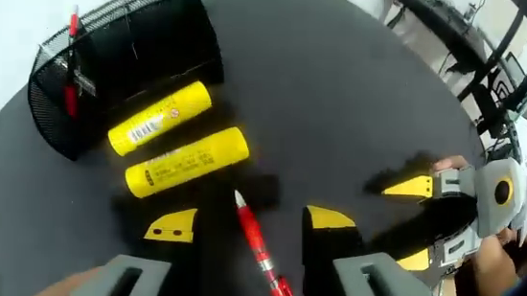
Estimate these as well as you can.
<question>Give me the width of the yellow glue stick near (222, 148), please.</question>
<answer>Roughly 0.028 m.</answer>
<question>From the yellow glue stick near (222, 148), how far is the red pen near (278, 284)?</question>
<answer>approx 0.128 m</answer>
